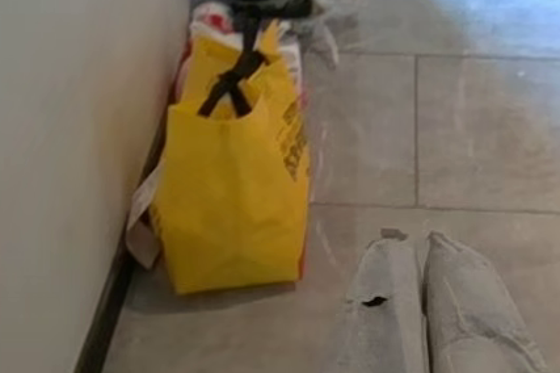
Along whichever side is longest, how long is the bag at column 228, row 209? 31.0 cm
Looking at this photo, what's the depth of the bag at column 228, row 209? 96.1 cm
